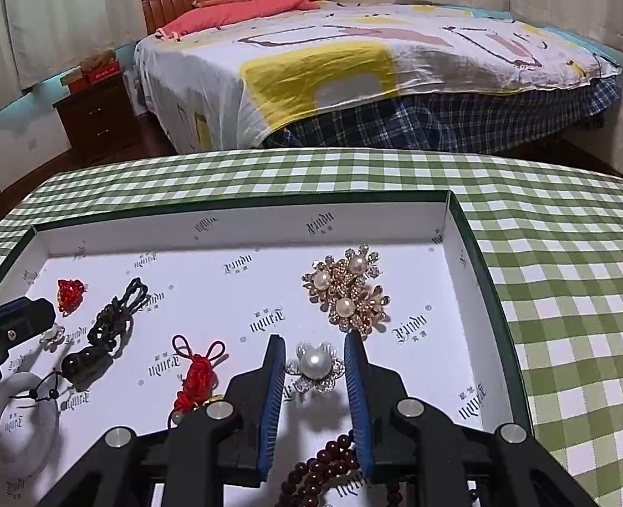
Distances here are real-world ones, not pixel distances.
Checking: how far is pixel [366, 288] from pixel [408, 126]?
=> 36.9 cm
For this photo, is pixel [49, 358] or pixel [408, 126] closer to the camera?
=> pixel [49, 358]
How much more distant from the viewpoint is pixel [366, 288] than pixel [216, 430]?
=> 9.8 cm
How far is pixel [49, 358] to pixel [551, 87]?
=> 101.0 cm
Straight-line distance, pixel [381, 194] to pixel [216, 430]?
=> 15.3 cm
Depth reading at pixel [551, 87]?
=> 61.6 cm
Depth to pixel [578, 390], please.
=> 11.6 cm
